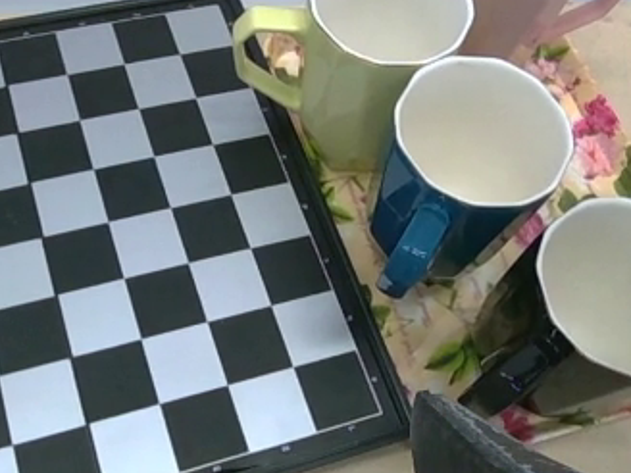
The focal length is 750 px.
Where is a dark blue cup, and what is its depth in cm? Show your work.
Location: (481, 149)
Edge pixels: (448, 278), (501, 59)
Size in the image = sqrt((501 - 448)**2 + (278 - 59)**2) = 225 px
Physical size ~ 11.0 cm
Depth = focal length * physical size / size in the image = 750 * 11.0 / 225 = 36.7 cm
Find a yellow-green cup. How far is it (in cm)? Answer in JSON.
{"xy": [387, 10], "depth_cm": 39.8}
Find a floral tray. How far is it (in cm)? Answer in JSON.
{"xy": [426, 325], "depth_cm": 42.2}
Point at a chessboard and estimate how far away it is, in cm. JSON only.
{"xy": [93, 222], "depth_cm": 41.1}
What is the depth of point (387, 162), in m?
0.35
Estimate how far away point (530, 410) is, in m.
0.39
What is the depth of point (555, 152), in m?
0.35
